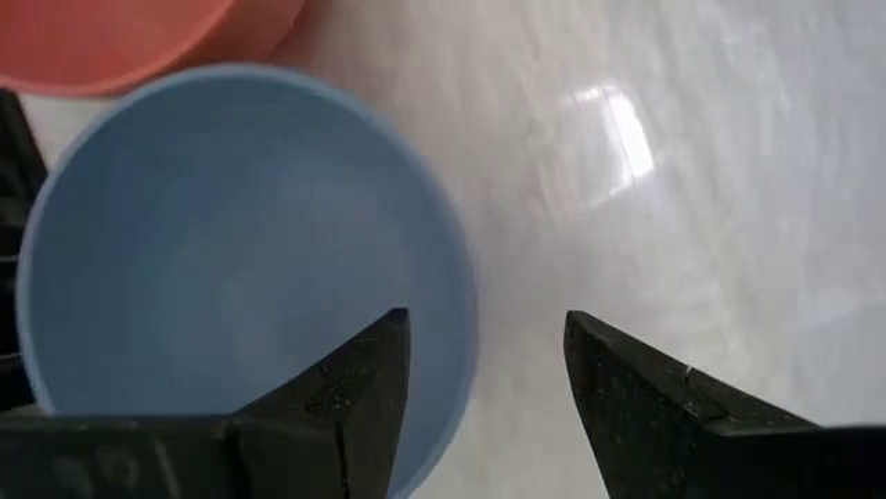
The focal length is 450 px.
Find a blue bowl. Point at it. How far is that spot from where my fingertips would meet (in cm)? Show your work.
Where the fingertips would meet: at (489, 327), depth ≈ 10.9 cm
Blue bowl: at (241, 223), depth ≈ 18.8 cm
Ahead = object depth - fingertip depth = 18.8 - 10.9 = 7.9 cm
Right of the fingertips ≈ -9.7 cm
Down from the fingertips ≈ -3.0 cm
Straight-line distance = √(ahead² + right² + down²) = √(7.9² + (-9.7)² + (-3.0)²) = 12.9 cm
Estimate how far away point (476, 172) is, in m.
0.194
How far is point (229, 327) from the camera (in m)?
0.193
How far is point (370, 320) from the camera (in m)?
0.195
